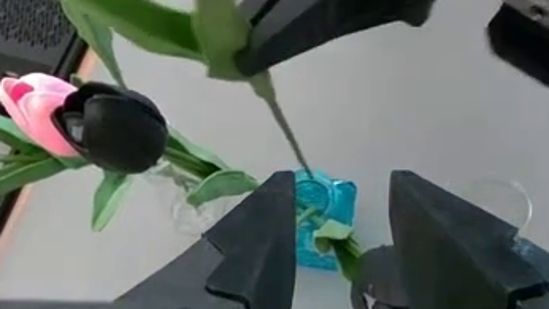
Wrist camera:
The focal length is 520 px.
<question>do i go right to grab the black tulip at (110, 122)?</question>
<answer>No</answer>
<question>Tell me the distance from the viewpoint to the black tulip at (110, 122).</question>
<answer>Maybe 18.9 cm.</answer>
